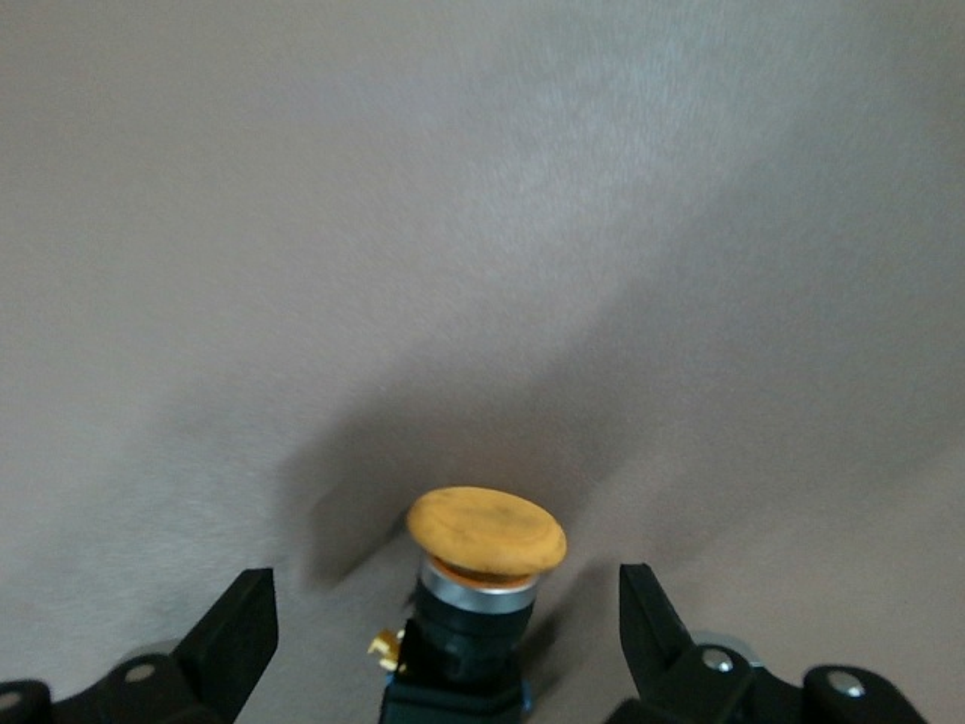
Input: How far is the yellow-capped button at x=483, y=566 from the tool's pointing line, up or down, in the wrist camera image in centimeters? A rough figure will do.
Output: A correction of 2 cm up.
Input: The yellow-capped button at x=483, y=566 is how far from the camera in centimeters? A rough figure will do.
Output: 13 cm from the camera.
Input: Sideways adjustment for the yellow-capped button at x=483, y=566 in centimeters? A rough figure will do.
Output: Close to 1 cm right.
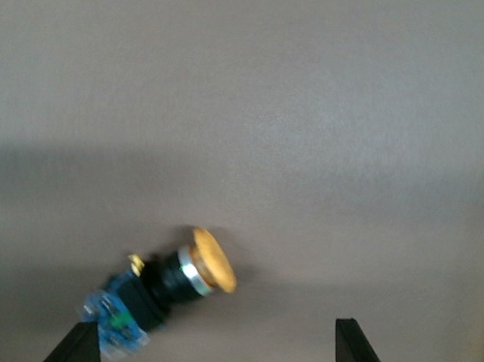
Input: The yellow button at x=164, y=289 is how far from the camera in centimeters? A rough figure will do.
Output: 21 cm from the camera.
Input: Sideways adjustment for the yellow button at x=164, y=289 in centimeters? A rough figure will do.
Output: Close to 3 cm left.
